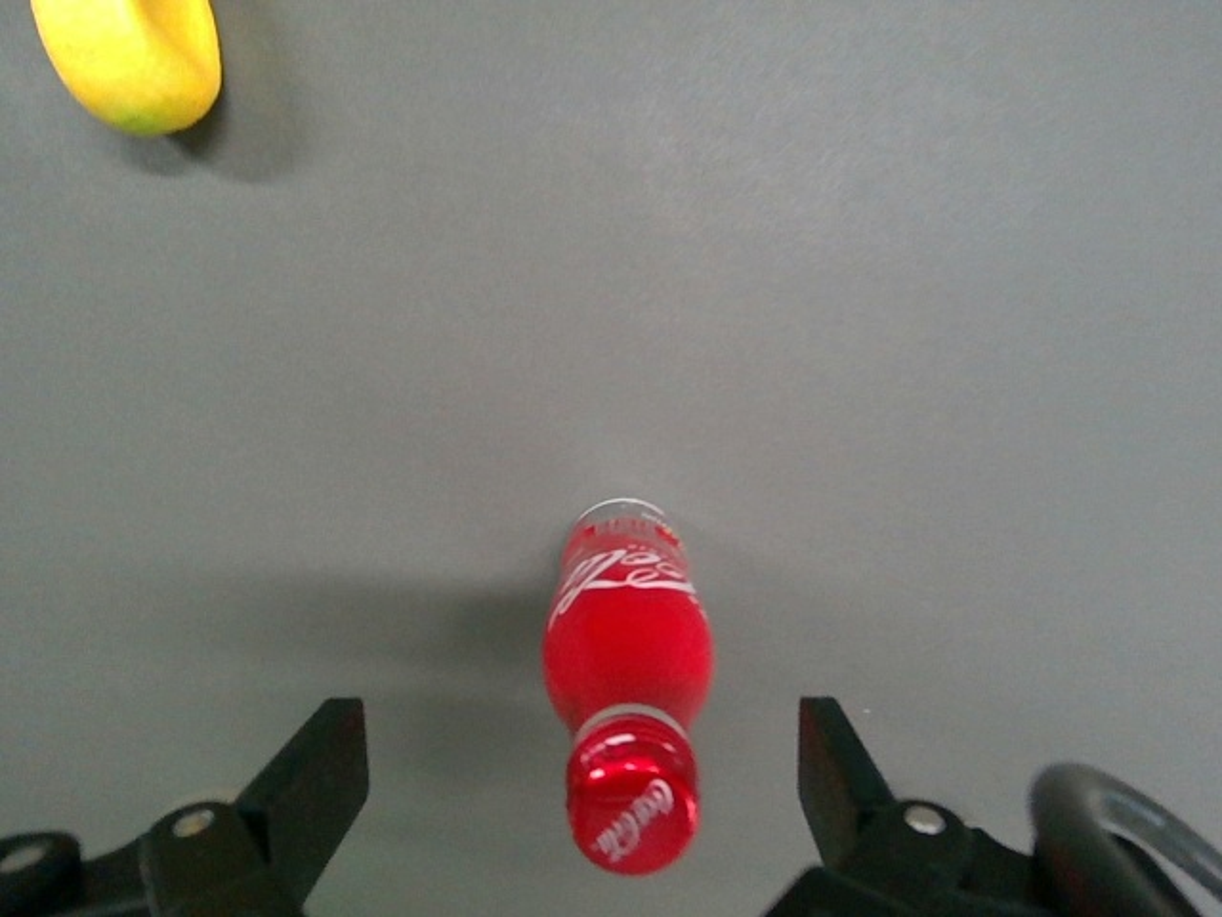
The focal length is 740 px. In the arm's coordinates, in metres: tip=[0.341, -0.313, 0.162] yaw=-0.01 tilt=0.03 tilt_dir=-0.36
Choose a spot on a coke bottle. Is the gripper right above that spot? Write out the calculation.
Coke bottle: pixel (625, 640)
Going straight down, the gripper lands at: (580, 636)
Gap right in the picture: about 0.012 m
Gap up in the picture: about -0.001 m
Picture right, in the arm's axes = (cos(yaw), sin(yaw)) = (cos(-0.01), sin(-0.01)) = (1.000, -0.010)
Picture up, in the arm's axes = (-sin(yaw), cos(yaw)) = (0.010, 1.000)
Move = gap right * picture right + gap up * picture up = 0.012 * (1.000, -0.010) + (-0.001) * (0.010, 1.000) = (0.012, -0.001) m
New position = tip + move = (0.341, -0.313) + (0.012, -0.001) = (0.353, -0.314) m
Distance to move = sqrt(0.012^2 + (-0.001)^2) = 0.012 m
Lined up (within 0.02 m)? 0.012 < 0.02, so yes
